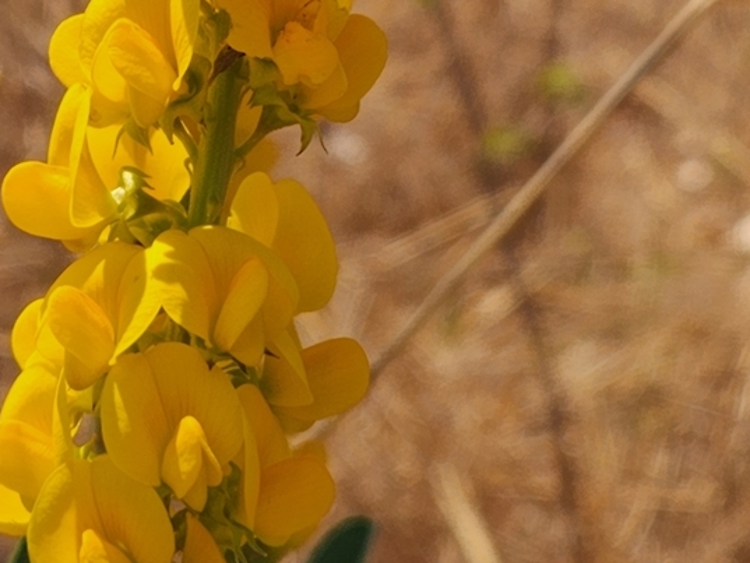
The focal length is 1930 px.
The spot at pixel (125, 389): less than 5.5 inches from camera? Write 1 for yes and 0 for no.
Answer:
0
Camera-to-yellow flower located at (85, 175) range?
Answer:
about 11.8 inches
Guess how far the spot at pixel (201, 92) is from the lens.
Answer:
about 11.4 inches
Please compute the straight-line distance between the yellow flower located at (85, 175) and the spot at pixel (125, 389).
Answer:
about 1.4 inches
